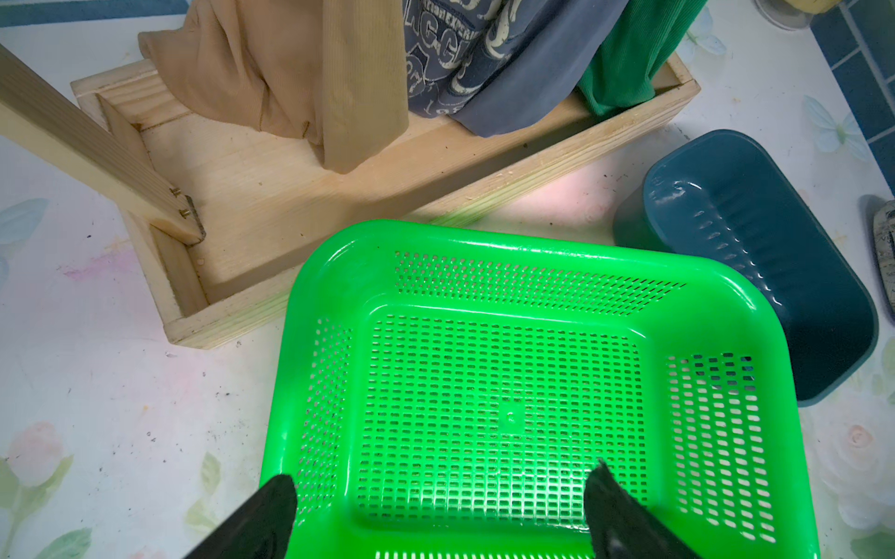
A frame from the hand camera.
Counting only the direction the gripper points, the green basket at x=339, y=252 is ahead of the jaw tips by 14.7cm.
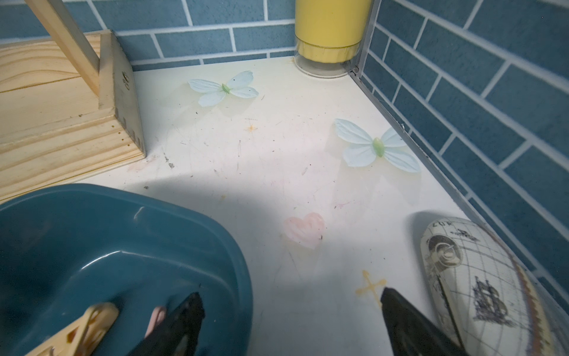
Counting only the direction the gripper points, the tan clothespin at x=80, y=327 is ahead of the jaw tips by 1.0cm.
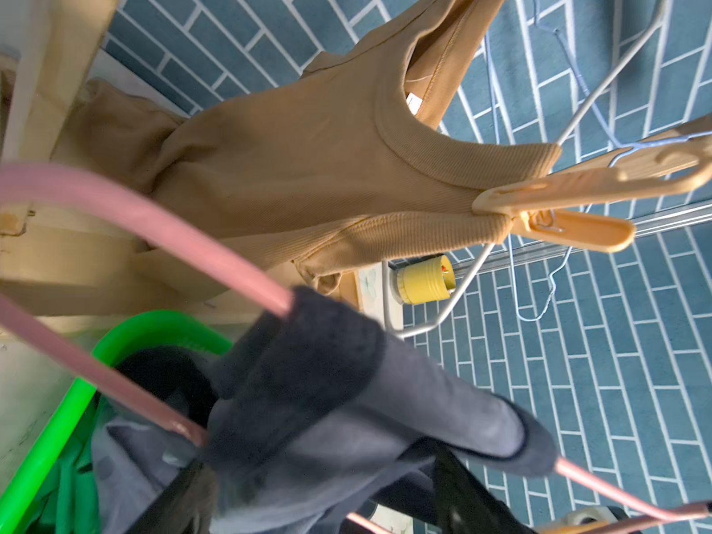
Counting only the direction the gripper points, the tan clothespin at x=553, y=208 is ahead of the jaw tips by 5.3cm.
